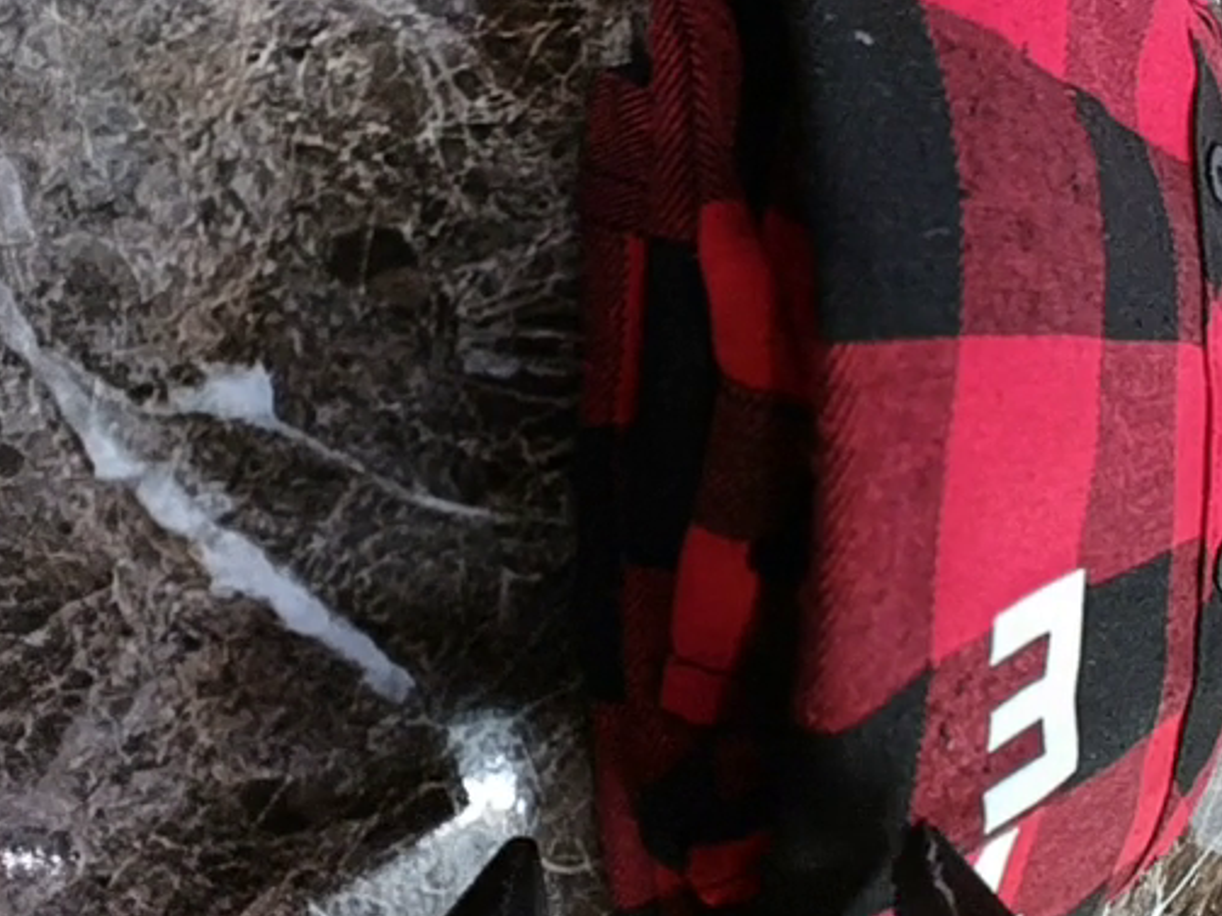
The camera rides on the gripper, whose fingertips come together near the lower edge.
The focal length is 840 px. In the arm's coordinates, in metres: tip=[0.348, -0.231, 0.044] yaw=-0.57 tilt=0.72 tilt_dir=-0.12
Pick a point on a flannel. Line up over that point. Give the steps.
Flannel: at (951, 487)
Going straight down, the gripper lands at: (724, 872)
Offset right in the image ≈ 0.023 m
Offset up in the image ≈ 0.048 m
Image right, in the arm's axes = (cos(yaw), sin(yaw)) = (cos(-0.57), sin(-0.57)) = (0.842, -0.540)
Image up, in the arm's axes = (-sin(yaw), cos(yaw)) = (0.540, 0.842)
Move = offset right * image right + offset up * image up = 0.023 * (0.842, -0.540) + 0.048 * (0.540, 0.842) = (0.045, 0.028) m
New position = tip + move = (0.348, -0.231) + (0.045, 0.028) = (0.393, -0.203) m
Distance to move = sqrt(0.045^2 + 0.028^2) = 0.053 m
Lined up already (within 0.02 m)? 0.053 >= 0.02, so no
